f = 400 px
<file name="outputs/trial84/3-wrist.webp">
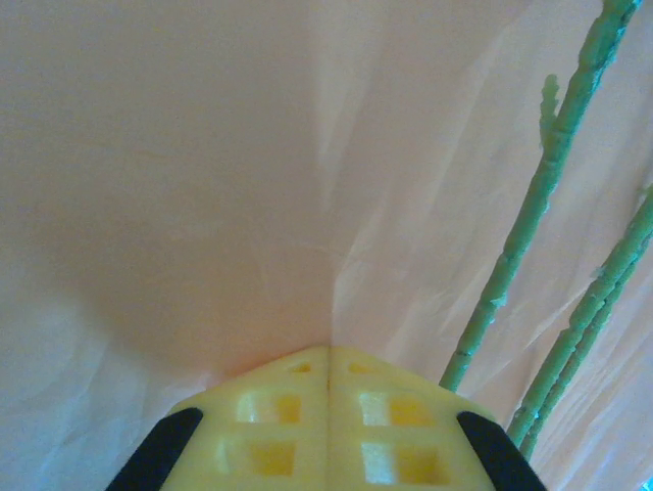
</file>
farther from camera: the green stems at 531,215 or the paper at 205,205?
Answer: the green stems
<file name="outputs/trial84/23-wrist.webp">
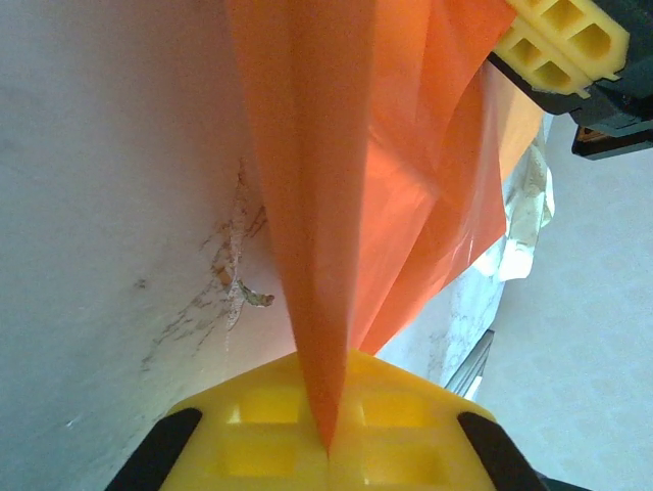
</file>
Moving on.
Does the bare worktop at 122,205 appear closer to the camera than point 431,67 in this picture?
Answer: yes
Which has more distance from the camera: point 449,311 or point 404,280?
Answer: point 449,311
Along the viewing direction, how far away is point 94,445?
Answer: roughly 6.8 centimeters
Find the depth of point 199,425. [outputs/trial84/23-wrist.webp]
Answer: roughly 6.1 centimeters
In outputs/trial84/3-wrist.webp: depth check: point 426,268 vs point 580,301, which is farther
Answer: point 580,301
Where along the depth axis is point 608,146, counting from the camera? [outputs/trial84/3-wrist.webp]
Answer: roughly 13.1 centimeters
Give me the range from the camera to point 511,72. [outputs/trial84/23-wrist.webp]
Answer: roughly 13.6 centimeters
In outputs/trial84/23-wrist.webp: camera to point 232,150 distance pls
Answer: roughly 7.6 centimeters
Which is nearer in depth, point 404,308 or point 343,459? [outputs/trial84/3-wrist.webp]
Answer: point 343,459
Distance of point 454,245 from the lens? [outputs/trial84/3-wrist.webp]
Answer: roughly 10.4 centimeters
